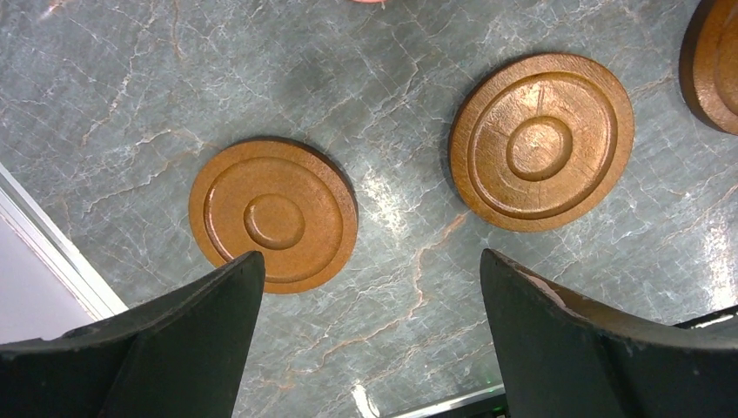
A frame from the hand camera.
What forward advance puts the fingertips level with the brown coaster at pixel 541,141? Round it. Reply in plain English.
10 centimetres more.
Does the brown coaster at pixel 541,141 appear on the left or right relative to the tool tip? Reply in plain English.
The answer is right.
